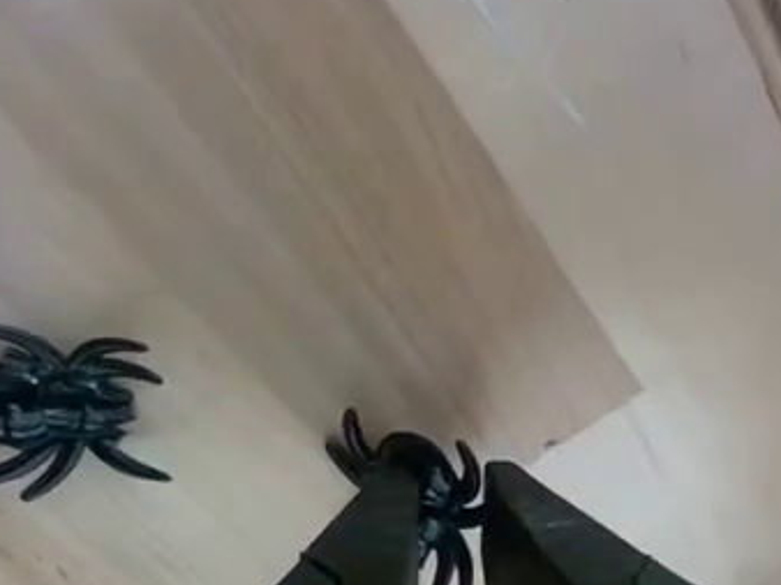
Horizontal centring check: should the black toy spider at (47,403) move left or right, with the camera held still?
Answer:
right
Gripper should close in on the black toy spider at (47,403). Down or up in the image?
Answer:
up
